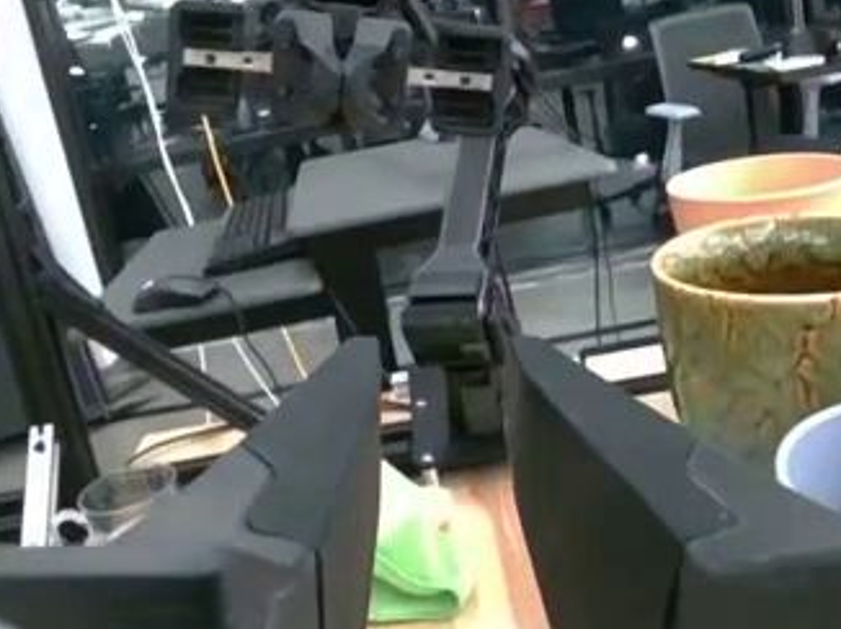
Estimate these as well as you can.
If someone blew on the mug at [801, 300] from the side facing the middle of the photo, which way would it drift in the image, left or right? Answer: right
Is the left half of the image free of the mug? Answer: yes
